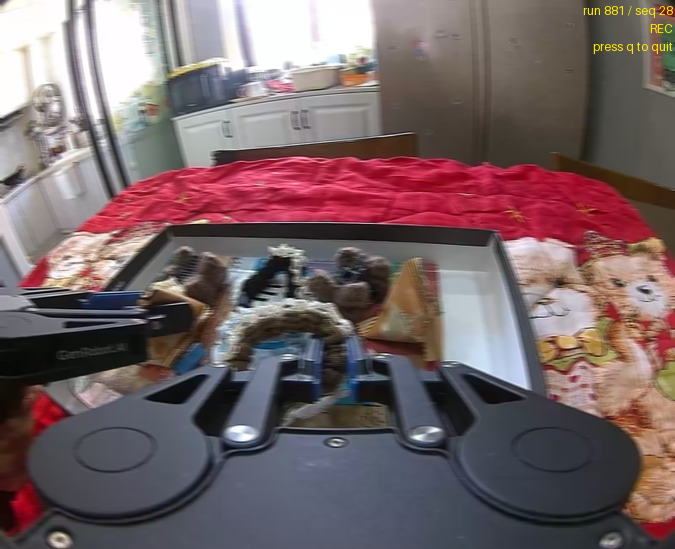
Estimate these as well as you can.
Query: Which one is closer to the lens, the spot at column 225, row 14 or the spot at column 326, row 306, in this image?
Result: spot at column 326, row 306
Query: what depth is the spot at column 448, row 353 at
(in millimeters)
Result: 182
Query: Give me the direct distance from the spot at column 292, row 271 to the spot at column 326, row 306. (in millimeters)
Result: 74
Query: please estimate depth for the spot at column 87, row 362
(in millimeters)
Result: 92
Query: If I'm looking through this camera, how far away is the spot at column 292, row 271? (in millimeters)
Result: 222
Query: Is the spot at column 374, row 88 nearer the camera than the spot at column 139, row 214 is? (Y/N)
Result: N
